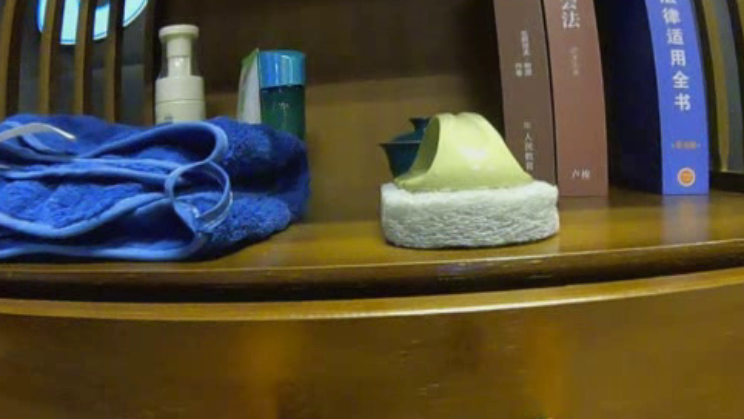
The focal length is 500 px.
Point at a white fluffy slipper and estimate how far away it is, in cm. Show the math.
Location: (465, 217)
Endpoints: (381, 215), (556, 214)
Size in the image = sqrt((556 - 381)**2 + (215 - 214)**2) = 175 px
Physical size ~ 6.9 cm
Depth = focal length * physical size / size in the image = 500 * 6.9 / 175 = 19.7 cm
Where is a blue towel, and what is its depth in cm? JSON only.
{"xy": [96, 190], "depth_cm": 18.1}
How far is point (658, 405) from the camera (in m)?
0.137
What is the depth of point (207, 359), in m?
0.132
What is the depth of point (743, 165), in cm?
33.5
